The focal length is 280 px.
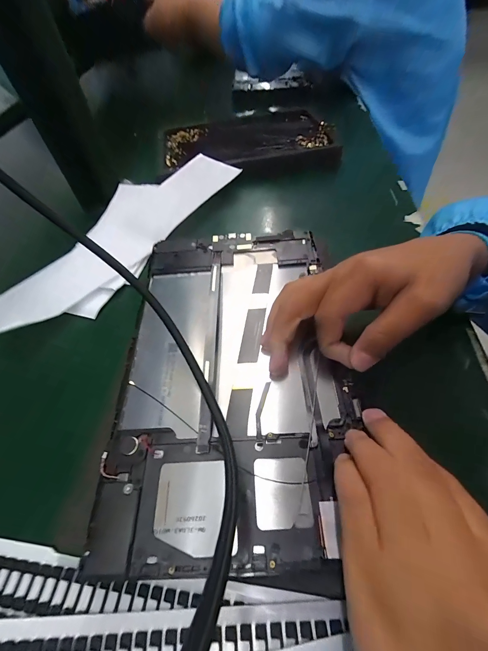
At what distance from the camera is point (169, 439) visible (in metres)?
0.16

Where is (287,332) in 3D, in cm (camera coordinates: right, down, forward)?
(2.7, 0.4, 17.6)

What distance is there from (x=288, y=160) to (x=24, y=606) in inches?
17.88

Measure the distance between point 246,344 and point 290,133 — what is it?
368mm

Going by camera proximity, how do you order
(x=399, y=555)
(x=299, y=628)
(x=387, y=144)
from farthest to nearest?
(x=387, y=144)
(x=299, y=628)
(x=399, y=555)

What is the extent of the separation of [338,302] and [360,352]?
31 mm

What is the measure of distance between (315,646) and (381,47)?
0.77m

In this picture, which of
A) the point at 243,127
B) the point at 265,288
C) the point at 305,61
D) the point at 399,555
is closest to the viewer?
the point at 399,555

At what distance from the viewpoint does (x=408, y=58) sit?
1.710ft

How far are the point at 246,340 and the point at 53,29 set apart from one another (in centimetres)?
31.0

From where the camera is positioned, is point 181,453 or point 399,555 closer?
point 399,555

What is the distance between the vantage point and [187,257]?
251 millimetres

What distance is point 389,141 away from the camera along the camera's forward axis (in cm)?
68.6

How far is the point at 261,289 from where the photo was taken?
0.23 metres

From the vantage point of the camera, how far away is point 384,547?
10.3 centimetres

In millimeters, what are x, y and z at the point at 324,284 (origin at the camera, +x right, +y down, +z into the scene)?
(49, -25, 172)

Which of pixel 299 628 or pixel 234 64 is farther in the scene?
pixel 234 64

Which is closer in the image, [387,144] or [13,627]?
[13,627]

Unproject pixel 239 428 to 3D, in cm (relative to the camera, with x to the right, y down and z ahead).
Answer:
(-0.3, 6.1, 16.6)

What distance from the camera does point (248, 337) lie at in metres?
0.20

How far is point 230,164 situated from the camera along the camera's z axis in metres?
0.36

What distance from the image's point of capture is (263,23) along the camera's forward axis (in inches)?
17.54

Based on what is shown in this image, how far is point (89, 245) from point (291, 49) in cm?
55.1
